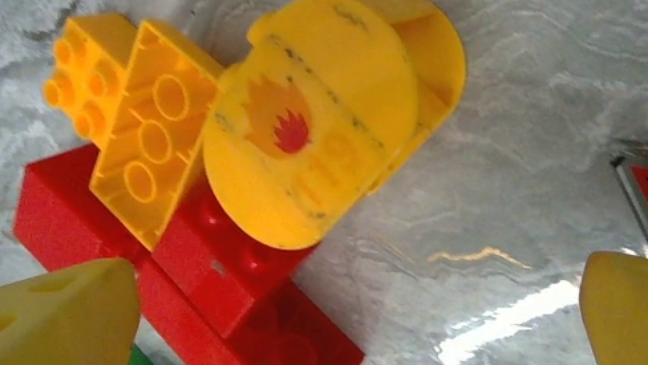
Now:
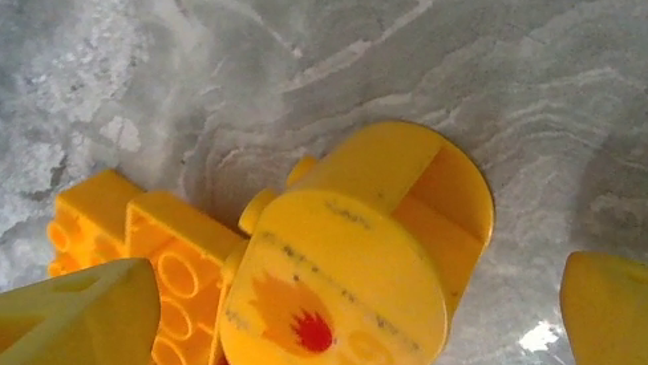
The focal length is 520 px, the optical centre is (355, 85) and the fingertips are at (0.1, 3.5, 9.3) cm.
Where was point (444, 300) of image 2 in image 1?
[416, 104]
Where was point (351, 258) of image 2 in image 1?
[343, 59]
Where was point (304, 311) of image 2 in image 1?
[289, 112]
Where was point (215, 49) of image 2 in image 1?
out of view
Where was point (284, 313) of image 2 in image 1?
[270, 115]
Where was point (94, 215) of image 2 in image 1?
[102, 40]
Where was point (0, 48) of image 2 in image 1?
out of view
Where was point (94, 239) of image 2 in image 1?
[97, 63]
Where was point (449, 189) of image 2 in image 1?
[432, 50]
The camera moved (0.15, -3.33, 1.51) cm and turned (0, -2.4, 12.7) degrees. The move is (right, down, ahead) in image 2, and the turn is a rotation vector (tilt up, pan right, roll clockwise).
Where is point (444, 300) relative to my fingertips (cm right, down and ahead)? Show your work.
In image 1: (416, 104)
Lens distortion: small
Without the rotation = (416, 104) rotated by (0, 2.4, -12.7) degrees = (441, 88)
Parallax in y = 88 − 300 = -212 px
Pixels from centre = 88 − 85 = 3 px
Depth = (focal length × move down − pixels from centre × move ahead) / parallax = (520 × (-3.33) − 3 × 1.51) / (-212) = (-1731.6 − 4.53) / (-212) = -1736.13 / (-212) = 8.2 cm
Right of the camera = (x − centre x) × depth / focal length = (444 − 355) × 8.2 / 520 = 1.4 cm
Down from the camera = (y − centre y) × depth / focal length = (300 − 85) × 8.2 / 520 = 3.4 cm
From the fingertips = (right, down, depth) − fingertips = (1.4, 3.4, 8.2) − (0.1, 3.5, 9.3) = (1.3, -0.1, -1.1) cm
Between the fingers? yes
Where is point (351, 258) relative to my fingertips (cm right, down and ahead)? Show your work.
In image 1: (343, 59)
Lens distortion: small
Without the rotation = (343, 59) rotated by (0, 2.4, -12.7) degrees = (359, 60)
Parallax in y = 60 − 258 = -198 px
Pixels from centre = 60 − 85 = -25 px
Depth = (focal length × move down − pixels from centre × move ahead) / parallax = (520 × (-3.33) − (-25) × 1.51) / (-198) = (-1731.6 − (-37.75)) / (-198) = -1693.85 / (-198) = 8.6 cm
Right of the camera = (x − centre x) × depth / focal length = (351 − 355) × 8.6 / 520 = -0.1 cm
Down from the camera = (y − centre y) × depth / focal length = (258 − 85) × 8.6 / 520 = 2.9 cm
From the fingertips = (right, down, depth) − fingertips = (-0.1, 2.9, 8.6) − (0.1, 3.5, 9.3) = (-0.2, -0.6, -0.7) cm
Between the fingers? yes
